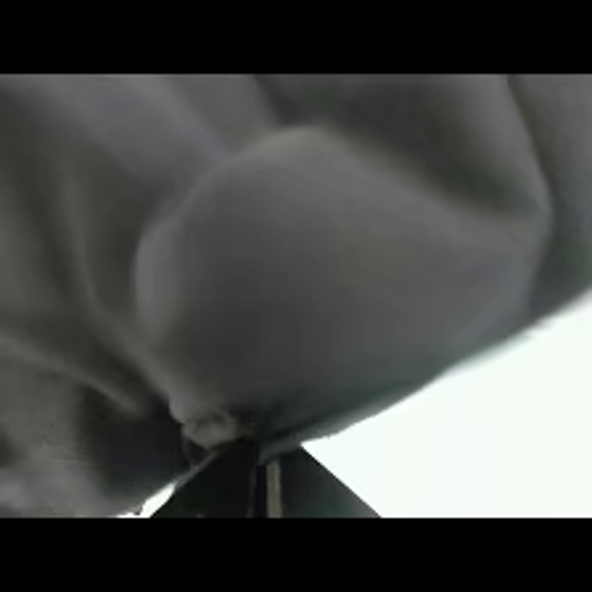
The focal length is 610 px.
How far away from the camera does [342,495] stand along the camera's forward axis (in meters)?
0.14
